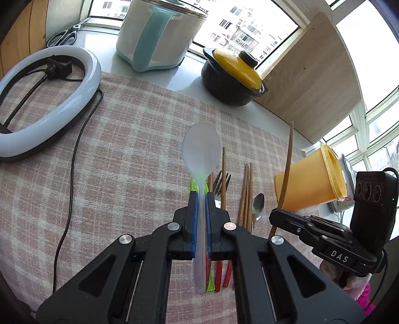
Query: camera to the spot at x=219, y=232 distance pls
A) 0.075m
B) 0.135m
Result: A
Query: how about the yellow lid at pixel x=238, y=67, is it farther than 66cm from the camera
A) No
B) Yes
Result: A
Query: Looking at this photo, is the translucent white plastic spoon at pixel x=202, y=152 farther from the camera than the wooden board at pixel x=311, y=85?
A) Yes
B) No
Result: B
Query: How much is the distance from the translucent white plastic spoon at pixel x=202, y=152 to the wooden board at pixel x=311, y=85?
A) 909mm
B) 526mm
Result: B
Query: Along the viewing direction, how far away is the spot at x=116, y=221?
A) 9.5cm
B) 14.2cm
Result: B
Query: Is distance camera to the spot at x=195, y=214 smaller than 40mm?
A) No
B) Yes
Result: A
